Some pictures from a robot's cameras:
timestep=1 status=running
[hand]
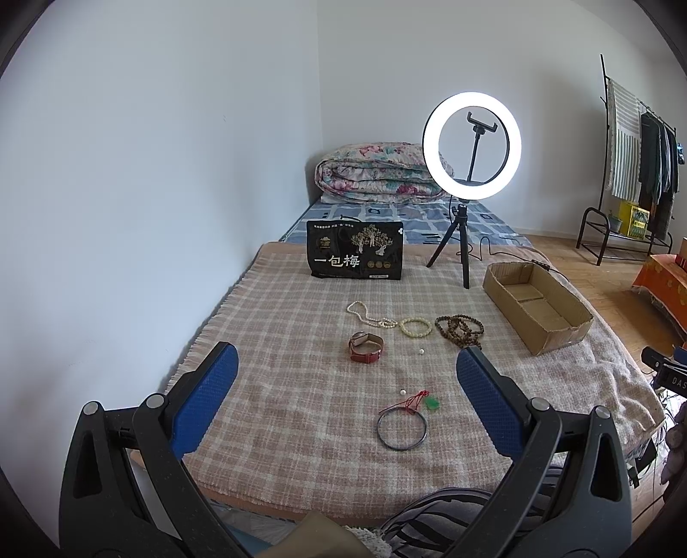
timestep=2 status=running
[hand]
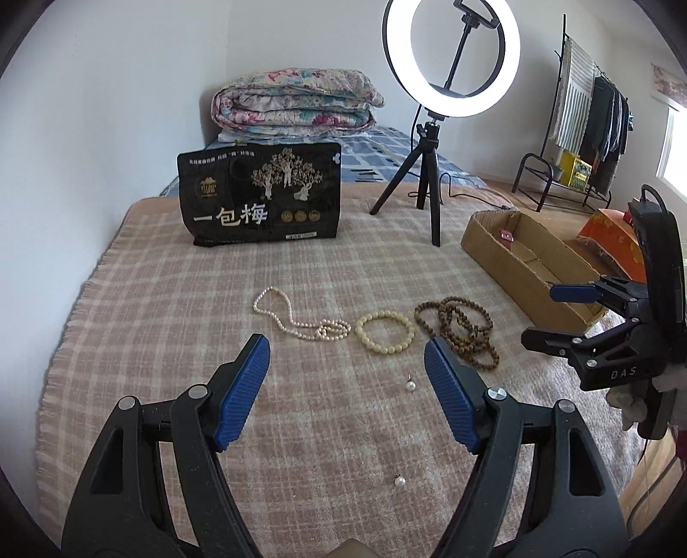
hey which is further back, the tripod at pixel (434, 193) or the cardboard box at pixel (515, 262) The tripod is the more distant one.
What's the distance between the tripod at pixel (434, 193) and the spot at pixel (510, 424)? The distance is about 15.9 in.
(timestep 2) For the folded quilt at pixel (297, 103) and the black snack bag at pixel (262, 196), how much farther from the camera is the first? The folded quilt at pixel (297, 103) is 23.1 in farther back.
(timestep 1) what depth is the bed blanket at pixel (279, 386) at The depth is 15.0 in.
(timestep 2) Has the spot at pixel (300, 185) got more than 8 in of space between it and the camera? Yes
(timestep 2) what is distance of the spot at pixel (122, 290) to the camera Roughly 10.7 in from the viewpoint.
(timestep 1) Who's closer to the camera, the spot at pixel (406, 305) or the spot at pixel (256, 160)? The spot at pixel (406, 305) is the nearer one.
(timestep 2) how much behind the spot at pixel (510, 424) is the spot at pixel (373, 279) About 11.3 in.
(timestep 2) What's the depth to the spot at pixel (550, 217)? The camera is 60.1 in from the spot at pixel (550, 217).
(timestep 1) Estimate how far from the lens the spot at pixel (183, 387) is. Approximately 2.8 in.
